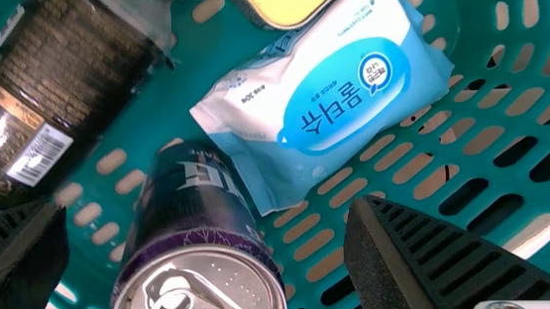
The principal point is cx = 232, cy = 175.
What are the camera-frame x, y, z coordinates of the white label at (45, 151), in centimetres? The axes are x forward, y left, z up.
18.3, 8.9, 1.1
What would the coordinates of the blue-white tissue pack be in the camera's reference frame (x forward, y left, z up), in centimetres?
20.5, -3.1, 3.2
